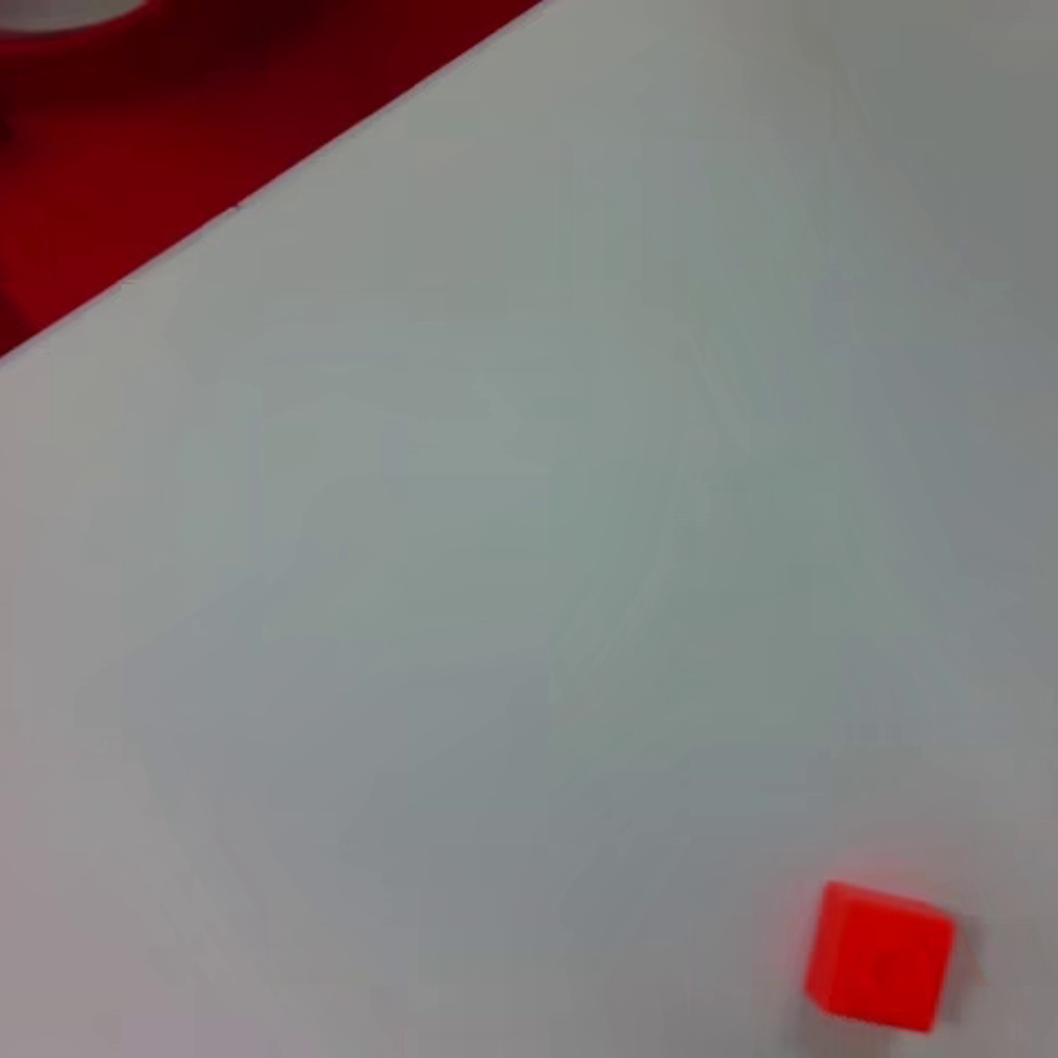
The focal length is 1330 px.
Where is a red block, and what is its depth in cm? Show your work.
Pixel: (880, 953)
Edge pixels: (814, 943), (945, 974)
Size in the image = √((945 − 814)² + (974 − 943)²) = 135 px
Physical size ≈ 1.7 cm
Distance = focal length × physical size ÷ size in the image = 1330 × 1.7 ÷ 135 = 16.7 cm
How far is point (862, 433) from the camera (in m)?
0.189
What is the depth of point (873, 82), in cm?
19.0
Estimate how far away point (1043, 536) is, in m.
0.191
